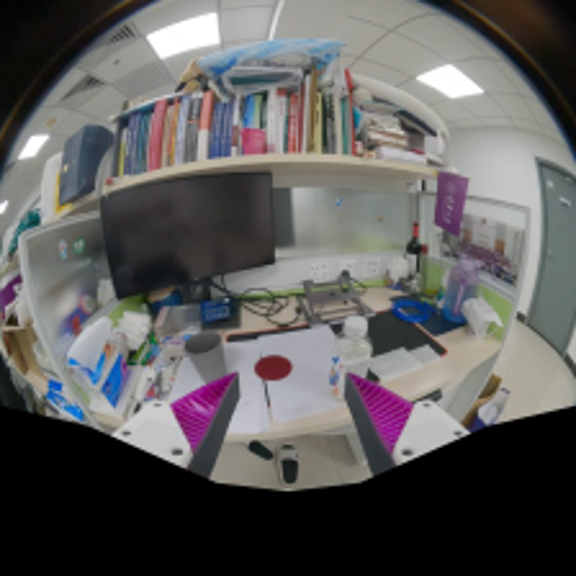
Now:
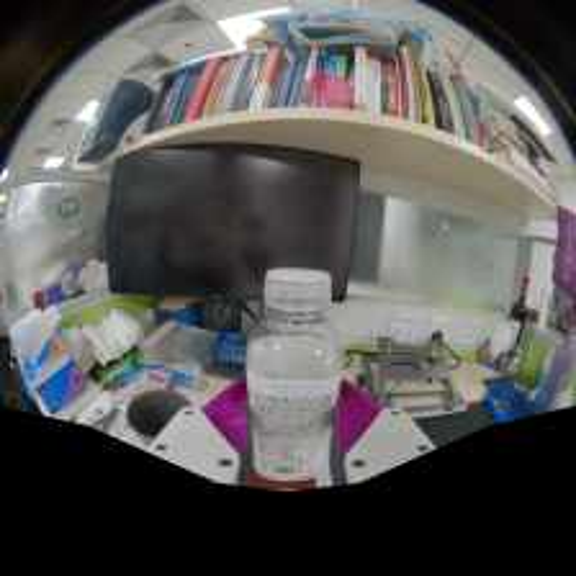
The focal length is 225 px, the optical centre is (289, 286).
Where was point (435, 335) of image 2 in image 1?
[344, 273]
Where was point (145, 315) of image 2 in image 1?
[142, 308]
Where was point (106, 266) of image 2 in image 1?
[111, 281]
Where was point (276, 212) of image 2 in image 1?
[223, 217]
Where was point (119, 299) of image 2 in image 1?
[123, 303]
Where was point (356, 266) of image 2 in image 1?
[277, 238]
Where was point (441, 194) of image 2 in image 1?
[333, 177]
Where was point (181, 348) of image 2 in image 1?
[181, 320]
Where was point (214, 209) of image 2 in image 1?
[184, 224]
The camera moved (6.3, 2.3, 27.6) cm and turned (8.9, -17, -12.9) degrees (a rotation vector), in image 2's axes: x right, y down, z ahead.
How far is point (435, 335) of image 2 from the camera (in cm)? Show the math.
Match in image 1: (344, 273)
Lens distortion: too large to triangulate
Depth ~ 49.8 cm
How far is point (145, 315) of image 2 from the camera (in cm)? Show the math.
Match in image 1: (142, 308)
Lens distortion: too large to triangulate
Depth ~ 52.3 cm
